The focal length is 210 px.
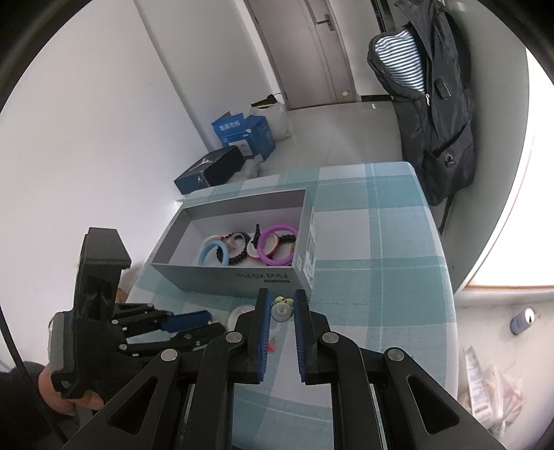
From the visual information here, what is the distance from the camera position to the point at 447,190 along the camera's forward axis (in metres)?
0.36

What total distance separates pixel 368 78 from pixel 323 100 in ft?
1.98

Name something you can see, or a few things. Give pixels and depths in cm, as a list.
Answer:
- small round trinket (281,309): 11.8 cm

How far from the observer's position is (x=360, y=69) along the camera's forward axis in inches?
62.39

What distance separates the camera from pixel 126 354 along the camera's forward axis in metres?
0.11

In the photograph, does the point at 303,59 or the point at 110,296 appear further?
the point at 303,59

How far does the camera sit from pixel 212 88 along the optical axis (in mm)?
1233

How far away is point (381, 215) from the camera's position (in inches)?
9.44

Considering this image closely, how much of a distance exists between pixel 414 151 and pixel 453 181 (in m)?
0.11

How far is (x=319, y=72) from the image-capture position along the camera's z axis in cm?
176.5

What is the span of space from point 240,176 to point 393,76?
0.96m

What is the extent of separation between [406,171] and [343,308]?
232mm

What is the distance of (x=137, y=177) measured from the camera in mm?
870

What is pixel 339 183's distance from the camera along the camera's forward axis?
0.996ft

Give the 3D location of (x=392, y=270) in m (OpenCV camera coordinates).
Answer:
(0.109, 0.030, 0.192)

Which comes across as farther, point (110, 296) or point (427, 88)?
point (427, 88)

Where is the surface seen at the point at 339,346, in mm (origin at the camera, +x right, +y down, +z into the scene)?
(21, 40, 72)

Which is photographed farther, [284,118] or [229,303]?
[284,118]
